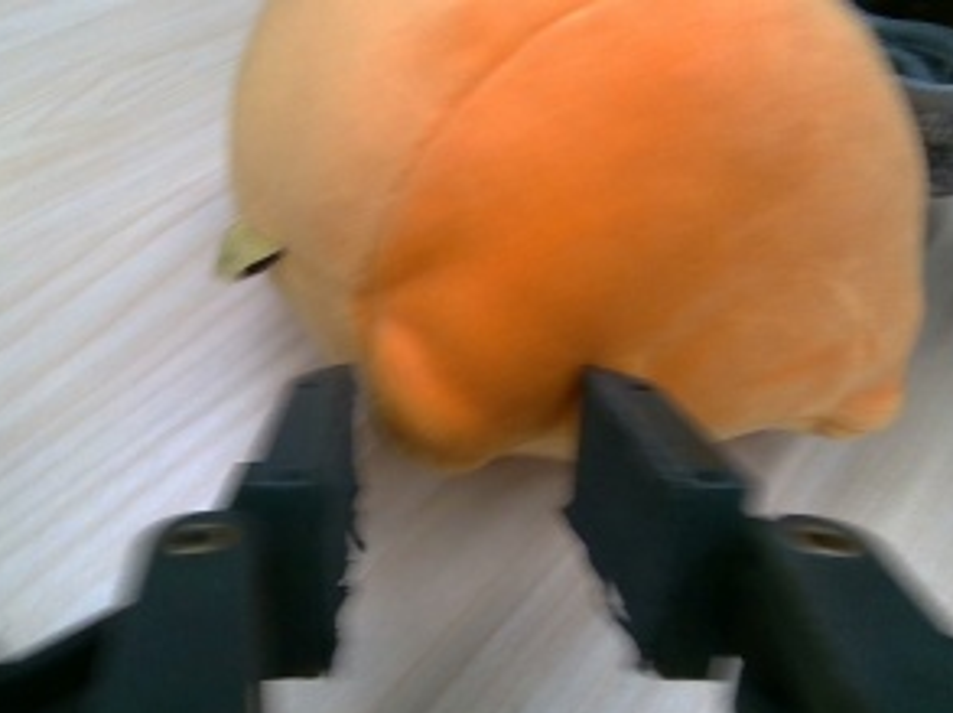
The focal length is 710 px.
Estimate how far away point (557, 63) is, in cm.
8.9
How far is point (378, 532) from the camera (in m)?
0.154
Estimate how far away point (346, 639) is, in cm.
14.1
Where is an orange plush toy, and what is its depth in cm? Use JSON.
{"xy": [561, 187], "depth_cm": 9.2}
